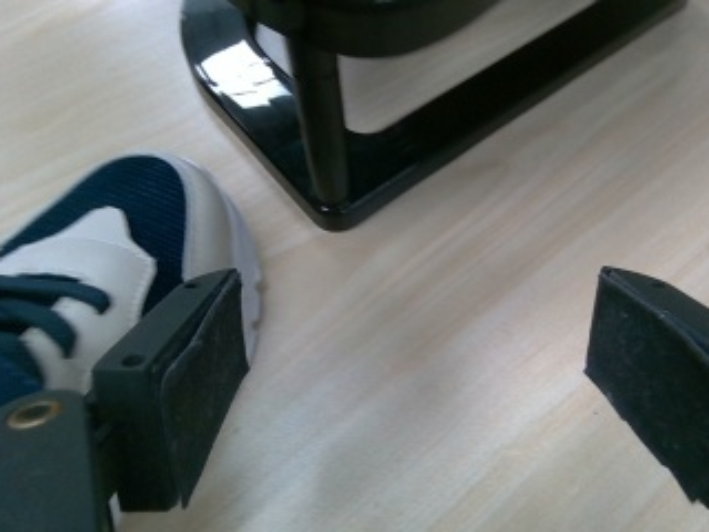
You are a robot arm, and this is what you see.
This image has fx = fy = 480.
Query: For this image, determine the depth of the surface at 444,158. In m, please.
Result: 0.221 meters
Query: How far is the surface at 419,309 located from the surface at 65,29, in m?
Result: 0.268 meters
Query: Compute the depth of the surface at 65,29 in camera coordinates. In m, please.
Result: 0.287 meters
